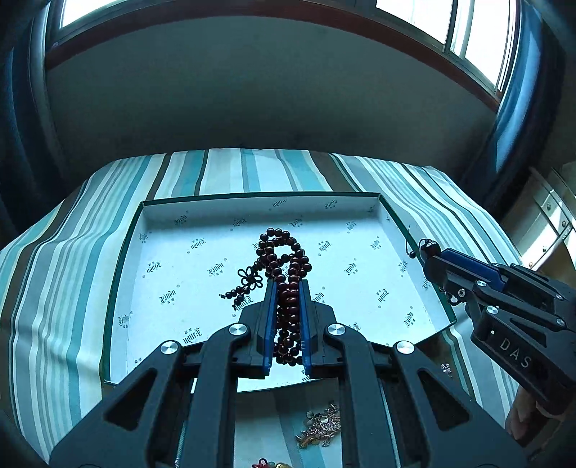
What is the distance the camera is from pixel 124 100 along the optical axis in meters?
0.42

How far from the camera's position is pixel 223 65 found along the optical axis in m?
0.45

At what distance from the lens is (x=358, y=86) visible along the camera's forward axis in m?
0.56

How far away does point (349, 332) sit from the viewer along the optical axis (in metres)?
0.08

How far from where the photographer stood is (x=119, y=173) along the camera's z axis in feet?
1.11

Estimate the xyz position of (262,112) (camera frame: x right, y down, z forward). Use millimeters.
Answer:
(-78, -358, 582)

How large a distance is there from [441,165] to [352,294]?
1045mm

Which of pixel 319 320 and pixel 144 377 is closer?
pixel 144 377

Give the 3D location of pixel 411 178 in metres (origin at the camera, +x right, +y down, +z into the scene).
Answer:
(0.307, -0.138, 0.479)

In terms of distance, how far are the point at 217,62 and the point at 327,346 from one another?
0.65 meters

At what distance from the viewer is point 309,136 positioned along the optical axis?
678 millimetres

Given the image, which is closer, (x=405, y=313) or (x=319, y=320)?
(x=319, y=320)

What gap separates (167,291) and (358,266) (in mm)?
210

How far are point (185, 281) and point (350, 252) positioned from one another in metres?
0.19

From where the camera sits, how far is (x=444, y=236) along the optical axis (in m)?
0.31

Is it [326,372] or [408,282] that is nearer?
[326,372]

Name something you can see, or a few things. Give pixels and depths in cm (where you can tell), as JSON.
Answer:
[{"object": "dark red bead necklace", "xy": [284, 252]}, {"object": "shallow green-rimmed box", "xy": [180, 252], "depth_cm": 22.7}]

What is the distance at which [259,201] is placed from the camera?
0.27 meters
